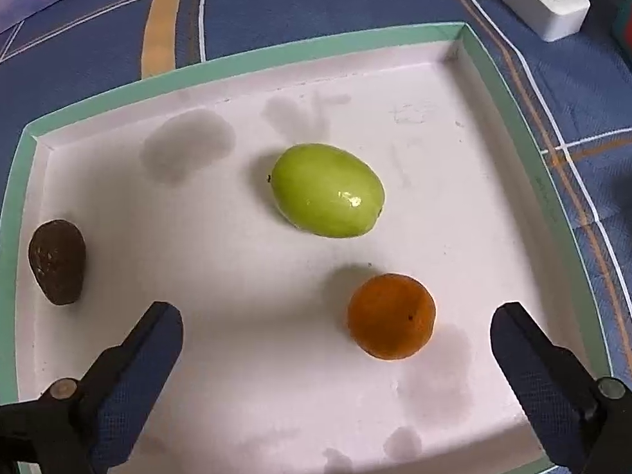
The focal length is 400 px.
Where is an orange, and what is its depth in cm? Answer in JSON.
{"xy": [391, 316], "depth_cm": 14.0}
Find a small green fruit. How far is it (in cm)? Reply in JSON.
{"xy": [326, 191], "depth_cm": 15.6}
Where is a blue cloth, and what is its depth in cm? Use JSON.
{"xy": [623, 150], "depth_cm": 19.3}
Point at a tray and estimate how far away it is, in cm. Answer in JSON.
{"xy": [272, 429], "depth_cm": 14.7}
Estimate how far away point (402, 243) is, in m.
0.180
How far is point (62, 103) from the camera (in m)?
0.232
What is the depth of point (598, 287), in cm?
16.3
